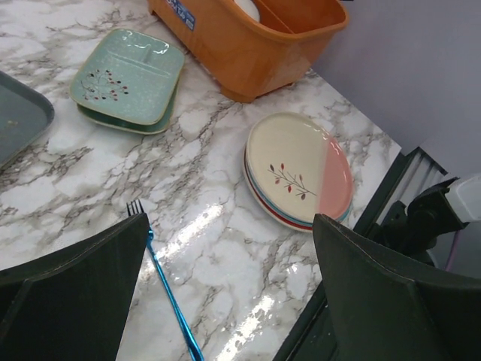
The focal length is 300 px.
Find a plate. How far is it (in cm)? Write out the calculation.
Location: (125, 82)
Opposite edges: (86, 60), (172, 92)
Apparent size = sqrt((172 - 86)^2 + (92 - 60)^2) = 92 px
Real size: about 13.9 cm
Depth = focal length * real size / apparent size = 300 * 13.9 / 92 = 45.3 cm
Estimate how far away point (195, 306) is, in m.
0.37
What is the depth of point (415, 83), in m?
0.65
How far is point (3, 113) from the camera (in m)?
0.40
